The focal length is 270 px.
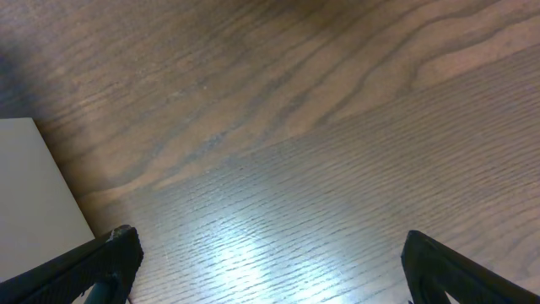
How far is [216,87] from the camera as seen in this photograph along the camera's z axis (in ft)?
0.698

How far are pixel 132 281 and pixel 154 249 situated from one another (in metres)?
0.165

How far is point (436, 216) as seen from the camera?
221 millimetres

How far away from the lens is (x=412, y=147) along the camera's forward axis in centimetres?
21.3

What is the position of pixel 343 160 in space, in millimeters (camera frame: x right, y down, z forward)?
(61, 7, 217)

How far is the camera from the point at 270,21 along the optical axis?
0.202 m

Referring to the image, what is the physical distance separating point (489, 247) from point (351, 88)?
0.175 m

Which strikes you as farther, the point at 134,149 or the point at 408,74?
the point at 134,149

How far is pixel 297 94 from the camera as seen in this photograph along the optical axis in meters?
0.210

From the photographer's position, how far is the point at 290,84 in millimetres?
209

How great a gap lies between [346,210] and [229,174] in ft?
0.330

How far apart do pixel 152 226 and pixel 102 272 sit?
17.4 centimetres

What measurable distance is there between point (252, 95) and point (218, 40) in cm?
4.8

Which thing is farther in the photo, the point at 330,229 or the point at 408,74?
the point at 330,229

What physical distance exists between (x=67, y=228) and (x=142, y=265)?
0.068 m

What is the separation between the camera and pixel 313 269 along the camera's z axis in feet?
0.770

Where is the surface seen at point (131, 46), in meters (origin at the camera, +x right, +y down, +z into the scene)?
(-0.106, -0.081, 0.211)

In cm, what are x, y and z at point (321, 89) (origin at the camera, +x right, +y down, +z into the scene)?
(4.2, -4.7, 20.9)

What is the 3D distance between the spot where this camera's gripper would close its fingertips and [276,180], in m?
0.129

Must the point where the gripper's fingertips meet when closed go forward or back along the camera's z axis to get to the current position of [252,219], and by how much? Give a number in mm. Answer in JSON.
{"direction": "forward", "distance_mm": 135}

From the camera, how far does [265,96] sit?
21.2 cm

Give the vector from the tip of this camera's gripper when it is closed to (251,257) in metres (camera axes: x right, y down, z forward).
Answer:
(-0.013, 0.057, 0.141)

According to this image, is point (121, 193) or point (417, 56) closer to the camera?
point (417, 56)

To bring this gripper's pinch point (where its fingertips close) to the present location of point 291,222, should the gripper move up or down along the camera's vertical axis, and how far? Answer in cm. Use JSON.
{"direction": "down", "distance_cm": 2.5}

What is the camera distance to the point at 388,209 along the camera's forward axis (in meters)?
0.222
